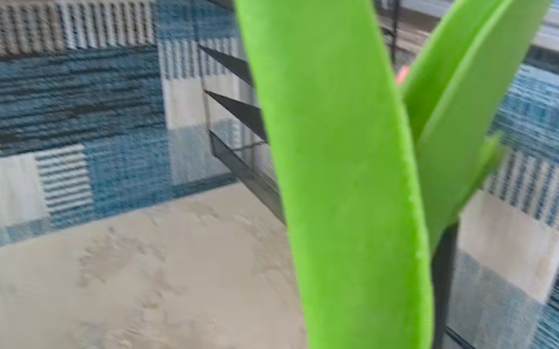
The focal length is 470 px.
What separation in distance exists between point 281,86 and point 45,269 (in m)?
0.741

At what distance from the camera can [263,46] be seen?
0.062 metres

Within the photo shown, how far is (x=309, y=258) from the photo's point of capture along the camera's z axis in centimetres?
6.7

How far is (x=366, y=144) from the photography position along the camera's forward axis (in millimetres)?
63

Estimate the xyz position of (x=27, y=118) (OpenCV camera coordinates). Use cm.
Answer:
(-37.4, -7.7, 78.3)

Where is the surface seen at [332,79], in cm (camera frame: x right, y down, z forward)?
(0.7, -1.1, 6.2)

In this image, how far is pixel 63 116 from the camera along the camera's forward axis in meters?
0.807

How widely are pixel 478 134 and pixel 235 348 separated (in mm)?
540

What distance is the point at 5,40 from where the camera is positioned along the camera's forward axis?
0.734 m

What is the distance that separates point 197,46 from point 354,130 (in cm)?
85.0

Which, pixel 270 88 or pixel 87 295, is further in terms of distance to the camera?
pixel 87 295

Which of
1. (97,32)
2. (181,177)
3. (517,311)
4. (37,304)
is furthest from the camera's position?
(181,177)

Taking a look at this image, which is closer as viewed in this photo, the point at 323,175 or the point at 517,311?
the point at 323,175

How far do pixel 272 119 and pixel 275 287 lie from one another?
2.047 feet

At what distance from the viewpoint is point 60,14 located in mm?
754

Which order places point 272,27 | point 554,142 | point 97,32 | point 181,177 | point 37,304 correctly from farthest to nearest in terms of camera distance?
point 181,177, point 97,32, point 37,304, point 554,142, point 272,27

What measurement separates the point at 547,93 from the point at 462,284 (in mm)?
255

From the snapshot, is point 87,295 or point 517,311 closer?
point 517,311

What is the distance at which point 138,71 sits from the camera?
0.840 metres

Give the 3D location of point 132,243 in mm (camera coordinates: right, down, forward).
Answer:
(-221, 104, 766)

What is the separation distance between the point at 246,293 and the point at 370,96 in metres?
0.620

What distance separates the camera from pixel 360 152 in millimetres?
63

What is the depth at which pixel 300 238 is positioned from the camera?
0.218 feet
